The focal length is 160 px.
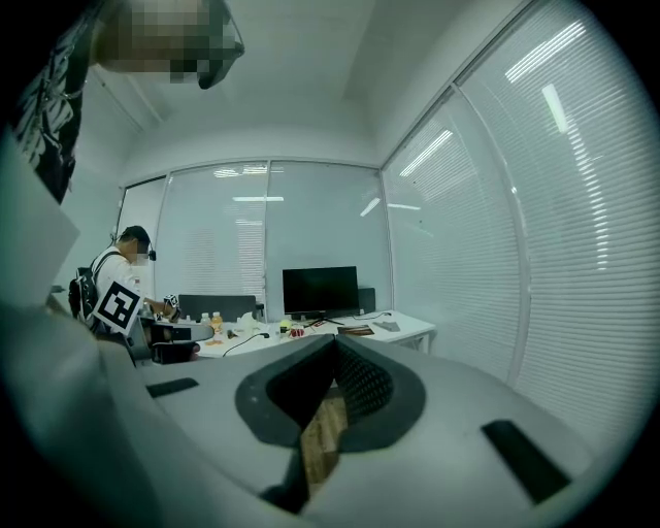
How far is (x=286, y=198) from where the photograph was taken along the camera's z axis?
1.426 meters

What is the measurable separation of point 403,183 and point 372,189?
0.399m

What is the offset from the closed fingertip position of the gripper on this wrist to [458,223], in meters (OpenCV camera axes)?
(0.779, -0.291, 0.695)

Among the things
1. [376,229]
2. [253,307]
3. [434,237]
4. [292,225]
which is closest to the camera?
[434,237]

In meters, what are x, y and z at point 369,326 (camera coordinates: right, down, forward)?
(0.273, 0.494, 1.119)

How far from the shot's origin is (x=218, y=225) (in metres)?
1.276

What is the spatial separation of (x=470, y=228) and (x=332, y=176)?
1.351 metres

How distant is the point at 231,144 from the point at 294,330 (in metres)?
2.049

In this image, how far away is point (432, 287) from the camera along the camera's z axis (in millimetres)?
1032

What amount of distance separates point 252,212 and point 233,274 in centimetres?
60.4

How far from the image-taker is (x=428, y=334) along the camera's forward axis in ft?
3.158

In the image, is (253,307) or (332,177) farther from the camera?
(332,177)

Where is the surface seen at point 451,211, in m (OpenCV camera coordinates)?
(0.760, -0.322, 0.844)

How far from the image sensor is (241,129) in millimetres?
1370

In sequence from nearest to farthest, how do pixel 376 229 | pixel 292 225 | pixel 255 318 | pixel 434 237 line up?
pixel 434 237 → pixel 255 318 → pixel 292 225 → pixel 376 229

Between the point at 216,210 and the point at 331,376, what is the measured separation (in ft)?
5.751

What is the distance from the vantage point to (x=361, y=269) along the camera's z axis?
150.7 centimetres

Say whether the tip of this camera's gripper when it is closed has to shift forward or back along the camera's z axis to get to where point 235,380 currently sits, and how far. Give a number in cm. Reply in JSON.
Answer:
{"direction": "back", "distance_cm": 5.9}

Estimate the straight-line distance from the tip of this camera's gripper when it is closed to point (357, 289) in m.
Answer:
1.215

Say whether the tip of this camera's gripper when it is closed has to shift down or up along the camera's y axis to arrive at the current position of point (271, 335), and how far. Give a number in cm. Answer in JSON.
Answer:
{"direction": "down", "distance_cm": 42.0}

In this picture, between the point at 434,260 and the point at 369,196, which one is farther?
the point at 369,196

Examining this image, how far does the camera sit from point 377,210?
160.1 centimetres

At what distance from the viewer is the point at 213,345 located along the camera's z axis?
0.713 m

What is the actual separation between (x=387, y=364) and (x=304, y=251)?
4.565 feet

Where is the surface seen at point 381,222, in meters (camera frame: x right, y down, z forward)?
(0.503, -0.421, 1.596)

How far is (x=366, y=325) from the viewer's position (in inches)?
44.98

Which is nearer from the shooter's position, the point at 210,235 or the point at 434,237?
the point at 434,237
